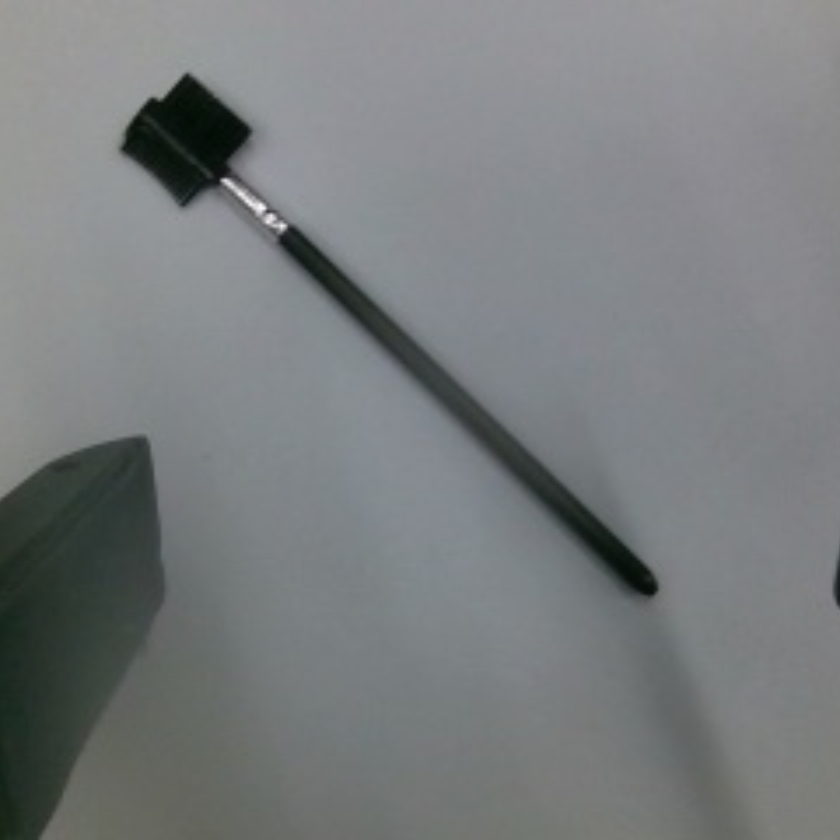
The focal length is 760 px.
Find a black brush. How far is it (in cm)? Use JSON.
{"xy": [187, 131], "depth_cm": 18.0}
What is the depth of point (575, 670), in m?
0.161
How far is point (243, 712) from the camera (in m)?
0.163
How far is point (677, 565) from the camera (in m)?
0.163
